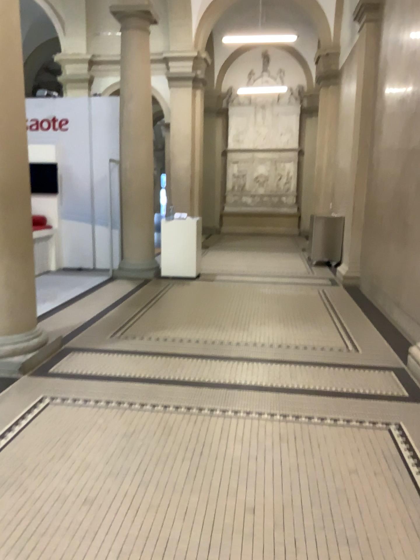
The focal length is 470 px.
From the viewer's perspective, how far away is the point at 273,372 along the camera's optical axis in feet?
12.7

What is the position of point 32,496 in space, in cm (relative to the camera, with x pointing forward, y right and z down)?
(224, -84, 106)

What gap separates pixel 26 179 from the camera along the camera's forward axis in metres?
3.76

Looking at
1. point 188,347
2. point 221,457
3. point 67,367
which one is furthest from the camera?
point 188,347

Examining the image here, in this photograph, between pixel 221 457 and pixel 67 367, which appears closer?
pixel 221 457

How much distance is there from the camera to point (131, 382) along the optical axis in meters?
3.61

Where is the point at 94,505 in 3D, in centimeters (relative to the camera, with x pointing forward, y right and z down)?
(219, -54, 108)

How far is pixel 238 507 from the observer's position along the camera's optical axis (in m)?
2.19

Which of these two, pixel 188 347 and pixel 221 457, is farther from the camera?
pixel 188 347

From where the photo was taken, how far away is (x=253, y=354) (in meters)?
4.28

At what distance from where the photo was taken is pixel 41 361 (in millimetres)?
3967

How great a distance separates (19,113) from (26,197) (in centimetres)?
65

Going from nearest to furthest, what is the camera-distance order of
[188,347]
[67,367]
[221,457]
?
[221,457] < [67,367] < [188,347]

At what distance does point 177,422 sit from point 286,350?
1672 mm

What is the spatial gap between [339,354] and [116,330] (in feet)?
7.35

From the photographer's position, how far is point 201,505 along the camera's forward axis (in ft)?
7.21

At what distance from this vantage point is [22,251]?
3.78 meters

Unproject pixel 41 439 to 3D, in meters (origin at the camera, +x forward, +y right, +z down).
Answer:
(2.75, -0.98, 0.97)

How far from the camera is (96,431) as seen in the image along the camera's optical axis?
9.39 ft

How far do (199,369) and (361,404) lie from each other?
131 cm

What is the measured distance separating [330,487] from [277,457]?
0.35 m

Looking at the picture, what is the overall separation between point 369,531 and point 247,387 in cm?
159
